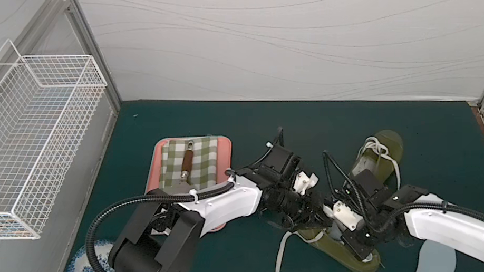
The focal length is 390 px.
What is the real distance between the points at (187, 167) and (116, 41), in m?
0.40
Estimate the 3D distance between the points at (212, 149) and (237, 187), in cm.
48.3
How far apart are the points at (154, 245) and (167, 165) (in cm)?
57.7
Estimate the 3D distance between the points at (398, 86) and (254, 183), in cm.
71.9
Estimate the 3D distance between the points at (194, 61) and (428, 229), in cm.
82.1
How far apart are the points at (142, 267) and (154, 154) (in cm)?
63.7
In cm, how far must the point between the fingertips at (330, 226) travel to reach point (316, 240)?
4.7
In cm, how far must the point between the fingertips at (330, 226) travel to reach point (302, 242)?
8.2
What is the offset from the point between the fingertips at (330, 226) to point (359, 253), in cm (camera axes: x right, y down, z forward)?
4.7, 3.4, -9.4
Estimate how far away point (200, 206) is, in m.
0.55
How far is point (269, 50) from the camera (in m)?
1.12
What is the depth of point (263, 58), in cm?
114.6
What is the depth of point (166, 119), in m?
1.21
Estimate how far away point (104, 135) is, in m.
1.19
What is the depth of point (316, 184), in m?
0.89
